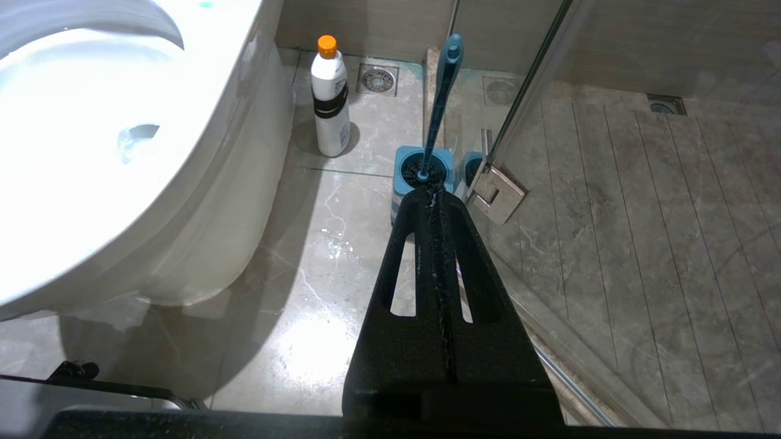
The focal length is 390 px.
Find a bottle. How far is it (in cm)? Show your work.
Position in the image: (331, 97)
Edge pixels: (312, 97), (348, 94)
Size in the image = √((348 − 312)² + (97 − 94)²) = 36 px
Actual size ≈ 7.0 cm
Distance = focal length × actual size ÷ size in the image = 390 × 7.0 ÷ 36 = 75.8 cm
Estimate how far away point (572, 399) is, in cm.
65.1
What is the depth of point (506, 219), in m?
0.534
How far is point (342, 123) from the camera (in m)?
0.794
